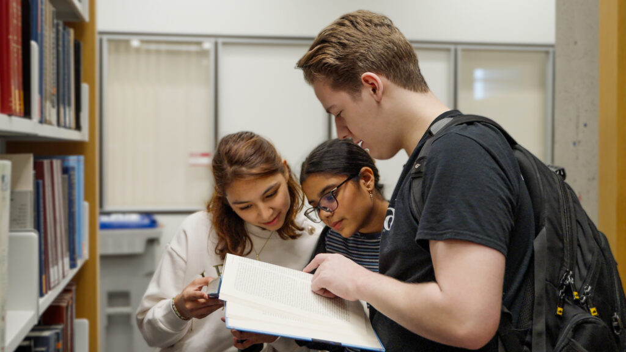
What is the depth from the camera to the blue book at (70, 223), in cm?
150.6
